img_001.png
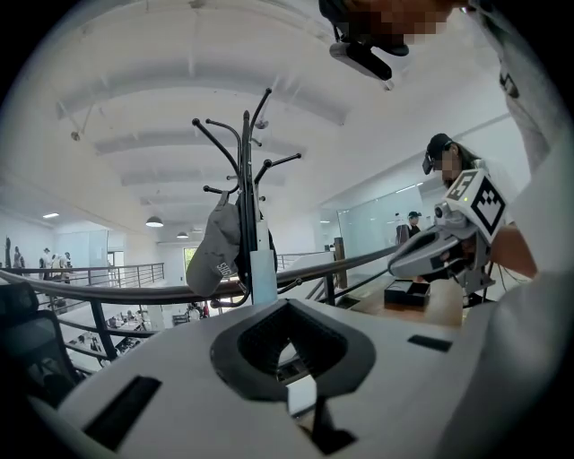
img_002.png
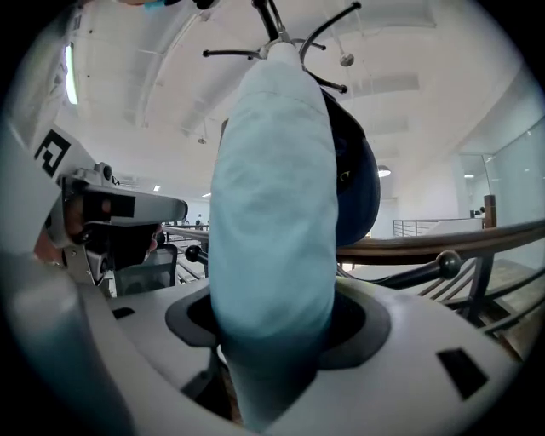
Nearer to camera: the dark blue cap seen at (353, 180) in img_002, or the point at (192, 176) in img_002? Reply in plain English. The dark blue cap seen at (353, 180) in img_002 is nearer.
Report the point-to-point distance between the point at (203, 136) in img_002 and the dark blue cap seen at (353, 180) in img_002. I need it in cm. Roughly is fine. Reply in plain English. Around 434cm.
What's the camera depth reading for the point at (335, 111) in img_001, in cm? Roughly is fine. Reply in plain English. 216cm or so.
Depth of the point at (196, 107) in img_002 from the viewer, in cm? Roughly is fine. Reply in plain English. 224cm.
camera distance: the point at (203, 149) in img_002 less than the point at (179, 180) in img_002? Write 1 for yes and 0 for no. 1
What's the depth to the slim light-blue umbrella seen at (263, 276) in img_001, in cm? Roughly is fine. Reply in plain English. The camera is 31cm from the slim light-blue umbrella seen at (263, 276) in img_001.
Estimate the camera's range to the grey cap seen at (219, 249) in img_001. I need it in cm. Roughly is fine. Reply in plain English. Its depth is about 31cm.
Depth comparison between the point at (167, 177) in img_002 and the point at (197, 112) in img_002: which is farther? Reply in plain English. The point at (167, 177) in img_002, it's more distant.
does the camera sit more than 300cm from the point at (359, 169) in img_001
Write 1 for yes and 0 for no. 0
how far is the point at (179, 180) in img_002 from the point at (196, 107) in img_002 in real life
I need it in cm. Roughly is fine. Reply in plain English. I'd say 377cm.
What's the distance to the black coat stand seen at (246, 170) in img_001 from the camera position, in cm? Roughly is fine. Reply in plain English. The camera is 40cm from the black coat stand seen at (246, 170) in img_001.
